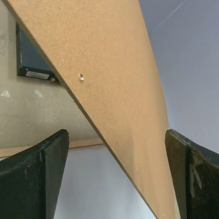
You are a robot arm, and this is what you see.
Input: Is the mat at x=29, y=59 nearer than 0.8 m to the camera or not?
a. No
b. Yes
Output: b.
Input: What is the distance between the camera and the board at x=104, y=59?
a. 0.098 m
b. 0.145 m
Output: b.
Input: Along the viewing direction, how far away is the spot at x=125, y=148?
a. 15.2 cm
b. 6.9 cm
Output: a.
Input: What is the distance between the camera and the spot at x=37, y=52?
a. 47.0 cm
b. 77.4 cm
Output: a.
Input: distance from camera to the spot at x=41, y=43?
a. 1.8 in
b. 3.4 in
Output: b.
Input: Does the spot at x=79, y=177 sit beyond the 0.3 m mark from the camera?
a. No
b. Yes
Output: b.
